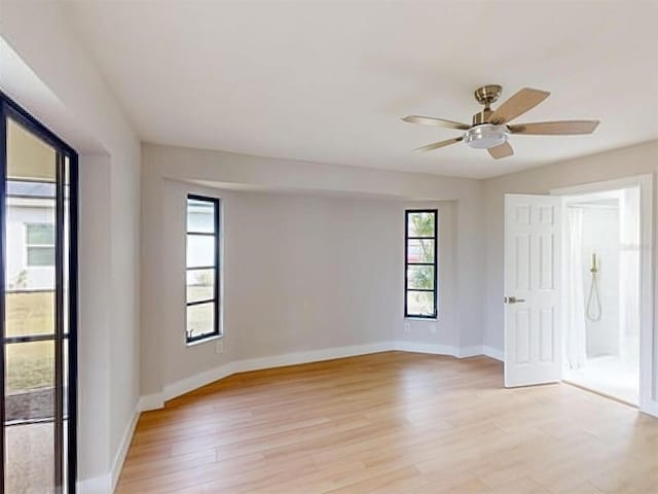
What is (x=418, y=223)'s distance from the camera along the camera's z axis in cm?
563

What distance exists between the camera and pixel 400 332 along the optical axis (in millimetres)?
5633

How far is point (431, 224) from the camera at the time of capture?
5.59 metres

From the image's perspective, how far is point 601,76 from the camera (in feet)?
7.04

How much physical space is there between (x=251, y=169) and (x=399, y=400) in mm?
2862

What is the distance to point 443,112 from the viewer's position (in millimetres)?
2748

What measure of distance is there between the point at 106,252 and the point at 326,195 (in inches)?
117

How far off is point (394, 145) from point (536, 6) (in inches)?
84.2

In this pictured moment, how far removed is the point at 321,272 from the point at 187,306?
1821mm

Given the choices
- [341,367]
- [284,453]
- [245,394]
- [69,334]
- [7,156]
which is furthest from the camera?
[341,367]

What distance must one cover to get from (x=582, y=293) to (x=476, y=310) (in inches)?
52.0

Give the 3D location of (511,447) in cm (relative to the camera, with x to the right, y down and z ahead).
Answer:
(140, 154, 286)

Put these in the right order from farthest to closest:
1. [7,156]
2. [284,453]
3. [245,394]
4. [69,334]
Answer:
[245,394] → [284,453] → [69,334] → [7,156]

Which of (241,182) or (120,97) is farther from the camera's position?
(241,182)

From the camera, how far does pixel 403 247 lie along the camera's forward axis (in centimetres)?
561

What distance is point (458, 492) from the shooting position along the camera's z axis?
234 centimetres

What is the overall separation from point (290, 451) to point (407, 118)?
2491 mm

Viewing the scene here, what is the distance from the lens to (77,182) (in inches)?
89.4

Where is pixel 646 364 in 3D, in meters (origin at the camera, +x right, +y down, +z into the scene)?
(2.95, 1.10, 3.47)

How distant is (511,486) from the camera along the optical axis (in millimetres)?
2385

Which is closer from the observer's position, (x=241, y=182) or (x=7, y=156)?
(x=7, y=156)

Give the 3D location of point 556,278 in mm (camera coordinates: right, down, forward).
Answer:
(2666, 367, 4359)

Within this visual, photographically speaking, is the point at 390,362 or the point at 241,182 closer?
the point at 241,182
